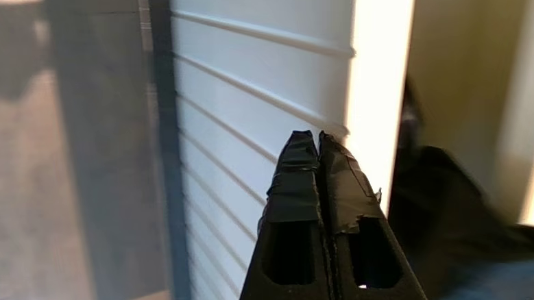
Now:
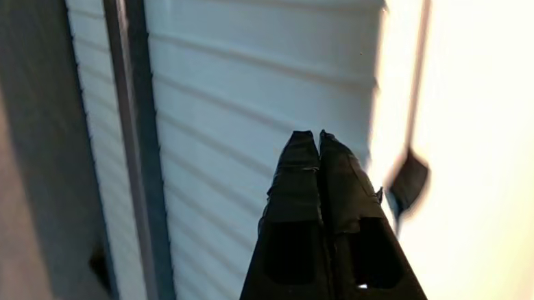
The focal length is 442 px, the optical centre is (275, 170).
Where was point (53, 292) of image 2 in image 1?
[167, 273]
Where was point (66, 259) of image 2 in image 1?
[180, 246]
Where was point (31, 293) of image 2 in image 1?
[150, 272]
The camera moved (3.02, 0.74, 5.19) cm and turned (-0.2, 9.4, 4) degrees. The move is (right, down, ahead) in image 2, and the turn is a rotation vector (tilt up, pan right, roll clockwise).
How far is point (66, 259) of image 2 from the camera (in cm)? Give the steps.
Match in image 1: (180, 246)
Lens distortion: small
Corrected for the turn = (180, 246) rotated by (0.2, -9.4, -4) degrees = (107, 258)
Shift in x = 107 - 66 = 41 px
Pixels from centre = 107 - 275 = -168 px
Depth = (focal length * move right - pixels from centre * move ahead) / shift = (442 * 3.02 - (-168) * 5.19) / 41 = (1334.84 - (-871.92)) / 41 = 2206.76 / 41 = 53.8 cm
